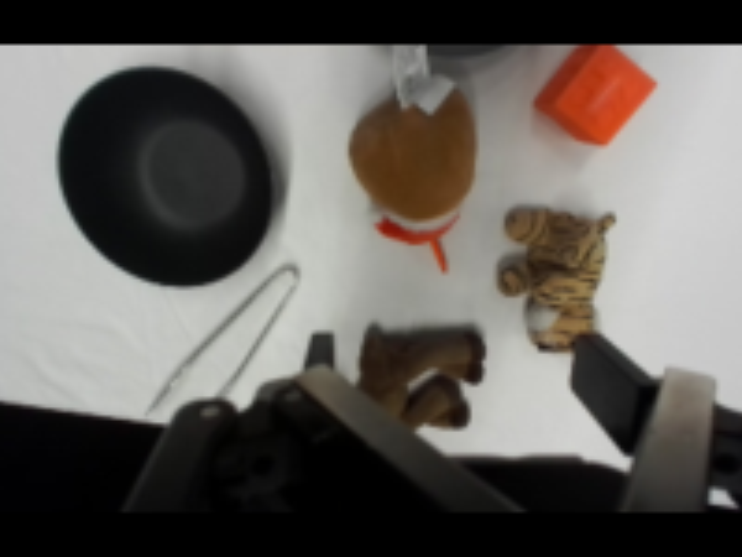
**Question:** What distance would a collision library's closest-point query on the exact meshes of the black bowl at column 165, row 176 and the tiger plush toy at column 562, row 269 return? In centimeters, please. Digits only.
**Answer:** 20

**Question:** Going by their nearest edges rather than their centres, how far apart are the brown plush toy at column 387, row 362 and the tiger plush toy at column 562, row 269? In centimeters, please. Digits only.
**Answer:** 4

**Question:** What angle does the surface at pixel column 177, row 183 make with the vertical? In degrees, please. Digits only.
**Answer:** 89

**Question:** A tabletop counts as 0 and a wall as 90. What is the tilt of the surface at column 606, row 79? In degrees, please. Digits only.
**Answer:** 3

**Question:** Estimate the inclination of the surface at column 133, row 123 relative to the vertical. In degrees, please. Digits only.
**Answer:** 26

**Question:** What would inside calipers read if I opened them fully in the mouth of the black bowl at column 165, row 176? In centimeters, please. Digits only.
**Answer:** 16

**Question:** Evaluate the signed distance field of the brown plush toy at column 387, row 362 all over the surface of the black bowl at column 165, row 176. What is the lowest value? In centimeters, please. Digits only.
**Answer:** 14

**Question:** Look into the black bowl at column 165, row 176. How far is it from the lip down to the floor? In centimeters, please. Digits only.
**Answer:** 6

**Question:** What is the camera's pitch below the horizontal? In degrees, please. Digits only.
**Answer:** 70

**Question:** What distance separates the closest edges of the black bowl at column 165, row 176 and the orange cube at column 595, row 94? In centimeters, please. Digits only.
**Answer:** 22

